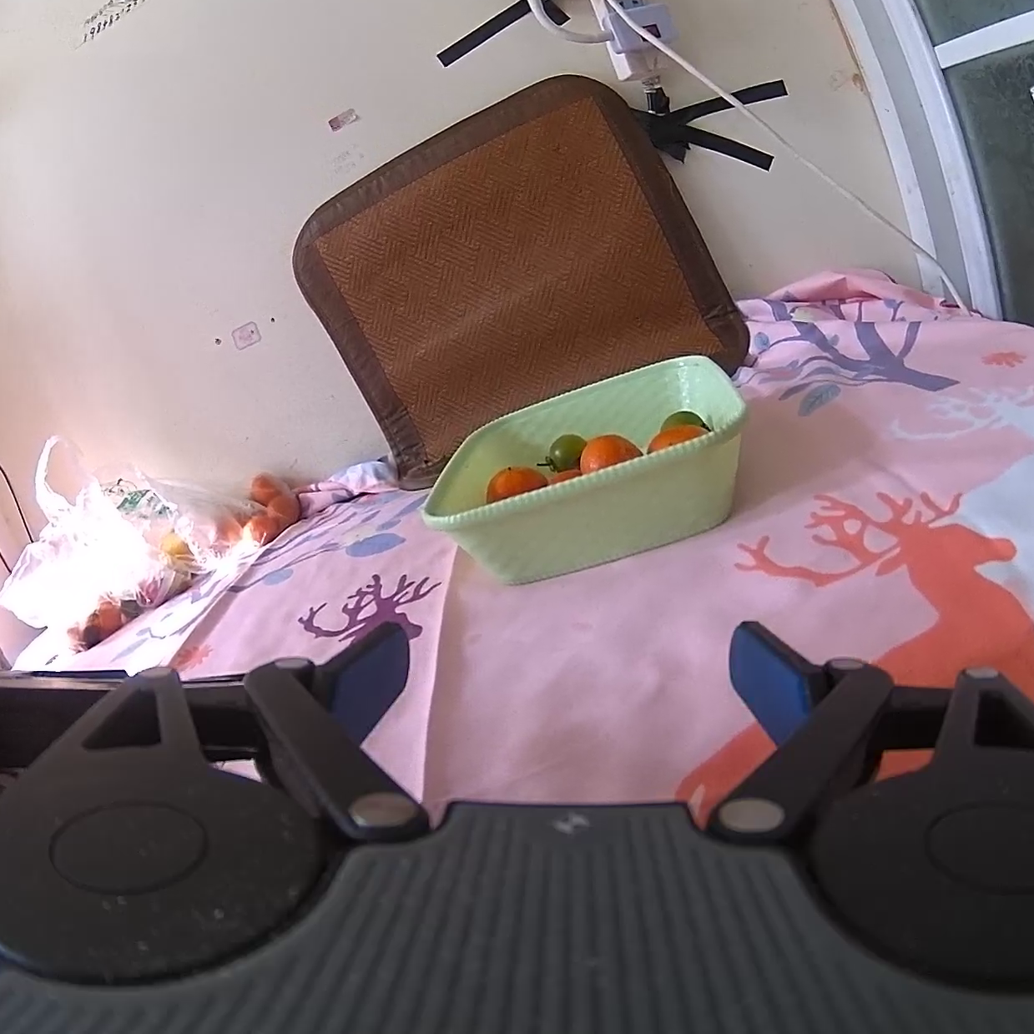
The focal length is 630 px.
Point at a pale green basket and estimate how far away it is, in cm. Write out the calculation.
Pixel: (653, 501)
Edge pixels: (435, 529), (742, 426)
Size in pixels = √((742 - 435)² + (529 - 426)²) = 324 px
Actual size ≈ 14.8 cm
Depth = focal length × actual size / size in pixels = 630 × 14.8 / 324 = 28.8 cm
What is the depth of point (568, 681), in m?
0.23
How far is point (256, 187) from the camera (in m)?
0.55
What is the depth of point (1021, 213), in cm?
40.8
